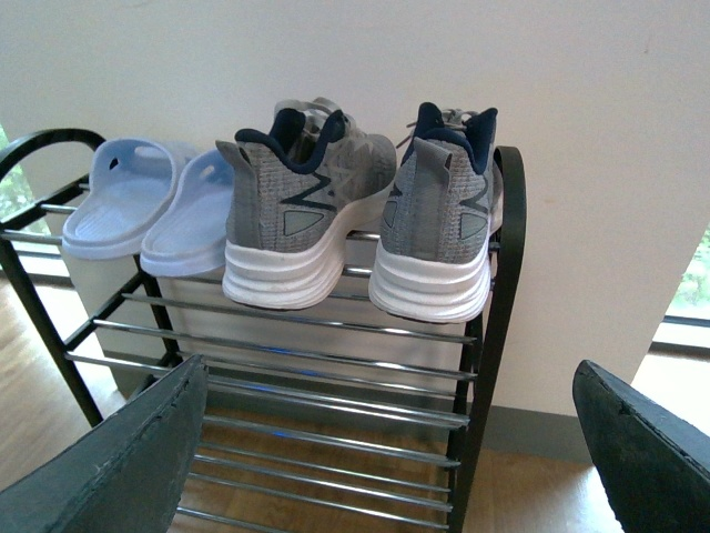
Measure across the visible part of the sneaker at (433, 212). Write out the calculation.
Real size ~ 6.9 cm
Edge pixels: (383, 207), (490, 218)
Size in the image = sqrt((490 - 383)**2 + (218 - 207)**2) = 108 px
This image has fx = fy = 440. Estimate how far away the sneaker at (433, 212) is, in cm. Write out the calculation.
Depth = focal length * real size / size in the image = 440 * 6.9 / 108 = 28.1 cm
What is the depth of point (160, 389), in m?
0.083
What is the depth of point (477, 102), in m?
0.481
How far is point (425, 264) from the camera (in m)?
0.278
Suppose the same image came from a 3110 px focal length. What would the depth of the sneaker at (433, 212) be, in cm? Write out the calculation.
Depth = focal length * real size / size in the image = 3110 * 6.9 / 108 = 198.7 cm
